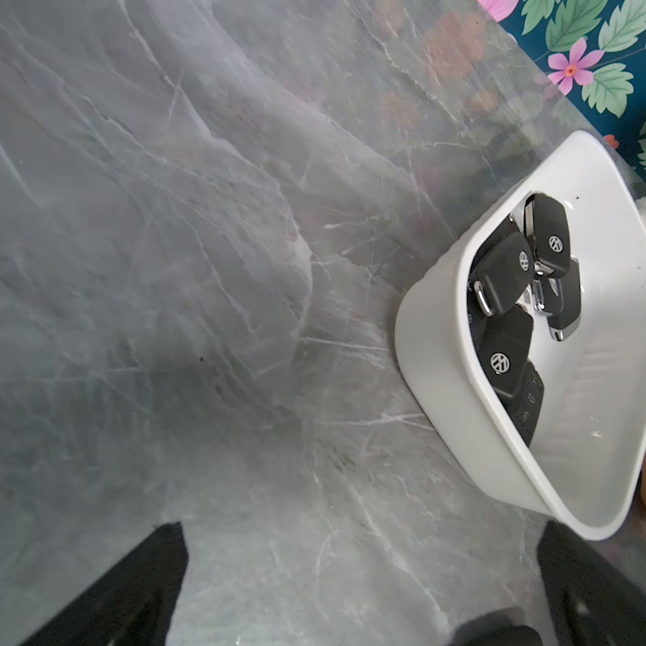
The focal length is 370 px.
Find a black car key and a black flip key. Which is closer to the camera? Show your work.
Black car key: at (506, 338), depth ≈ 23.9 cm
Black flip key: at (547, 230), depth ≈ 27.7 cm
Compare the depths: 23.9 < 27.7
Closer: black car key
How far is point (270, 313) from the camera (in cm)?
17.8
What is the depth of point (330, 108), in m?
0.23
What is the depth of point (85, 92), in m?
0.15
